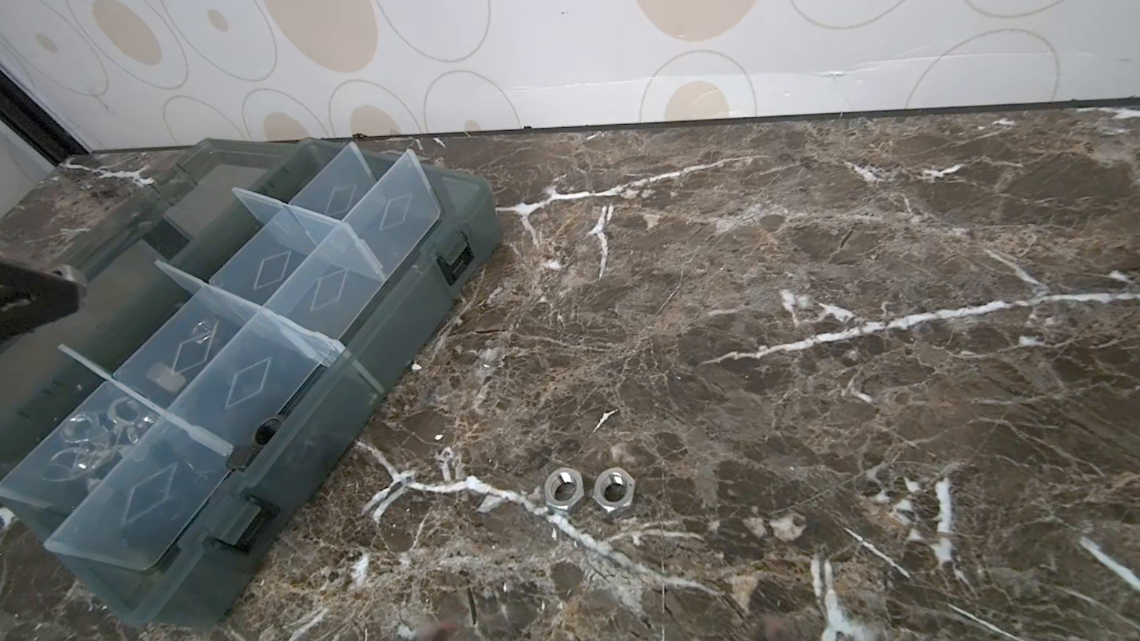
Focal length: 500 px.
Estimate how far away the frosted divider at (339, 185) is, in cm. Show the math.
True size ~ 5.6 cm
Endpoints: (313, 211), (365, 161)
Size in pixels = sqrt((365 - 313)**2 + (211 - 161)**2) = 72 px
Distance = focal length * true size / size in pixels = 500 * 5.6 / 72 = 38.9 cm
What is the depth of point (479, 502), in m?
0.28
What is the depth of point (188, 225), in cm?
46.8
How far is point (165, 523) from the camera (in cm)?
28.4
